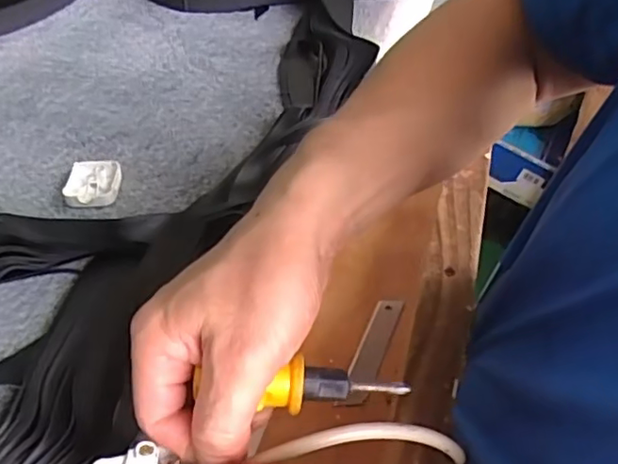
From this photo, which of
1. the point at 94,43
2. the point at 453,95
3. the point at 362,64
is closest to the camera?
the point at 453,95

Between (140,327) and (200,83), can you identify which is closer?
(140,327)

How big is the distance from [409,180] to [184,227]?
0.522 feet

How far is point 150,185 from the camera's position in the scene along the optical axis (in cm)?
46.3

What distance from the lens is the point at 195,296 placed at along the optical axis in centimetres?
23.8

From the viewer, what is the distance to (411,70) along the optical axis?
1.025 ft

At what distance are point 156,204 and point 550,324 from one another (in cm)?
29.6

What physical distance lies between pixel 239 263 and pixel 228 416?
0.060 metres

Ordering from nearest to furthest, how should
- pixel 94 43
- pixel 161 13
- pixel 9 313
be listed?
1. pixel 9 313
2. pixel 94 43
3. pixel 161 13

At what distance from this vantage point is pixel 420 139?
11.97 inches

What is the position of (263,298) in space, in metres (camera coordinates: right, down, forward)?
(-0.018, 0.026, 0.232)

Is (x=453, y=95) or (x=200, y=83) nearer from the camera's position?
(x=453, y=95)

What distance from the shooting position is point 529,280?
288 millimetres

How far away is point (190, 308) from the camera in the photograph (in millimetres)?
236

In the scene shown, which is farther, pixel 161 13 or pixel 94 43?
pixel 161 13

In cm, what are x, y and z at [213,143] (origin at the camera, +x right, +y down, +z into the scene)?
(-8.3, -7.7, 51.0)

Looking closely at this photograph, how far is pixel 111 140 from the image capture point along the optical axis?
509 millimetres

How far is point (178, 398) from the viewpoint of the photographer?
25.3 centimetres

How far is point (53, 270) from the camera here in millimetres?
390

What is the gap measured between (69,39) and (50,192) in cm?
27.2

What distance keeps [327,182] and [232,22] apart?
51.3cm

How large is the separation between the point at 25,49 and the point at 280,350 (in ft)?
1.793

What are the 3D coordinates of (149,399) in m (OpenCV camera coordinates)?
(-0.068, 0.071, 0.250)
